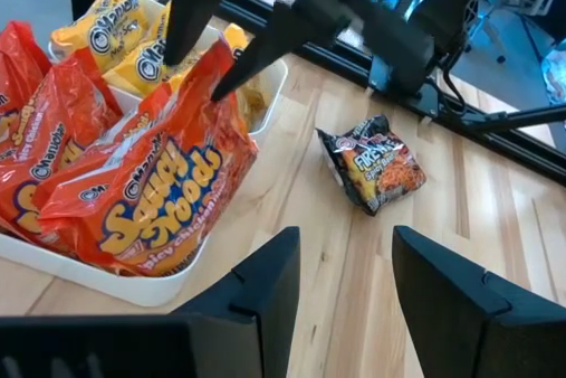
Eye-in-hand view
Would the hand remain short of the yellow packet near <109, 29> following a 40 cm forward move along its axis? Yes or no? Answer: no
What horizontal-and-vertical displacement aligns the gripper with the yellow packet near <109, 29>? Answer: 18.8 cm to the left; 7.2 cm up
Is it a move to the right to line the TCP up with the Fire Noodle packet near <377, 171>? Yes or no? Answer: yes
Approach-axis distance from fingertips to the Fire Noodle packet near <377, 171>, please. Answer: 31.0 cm
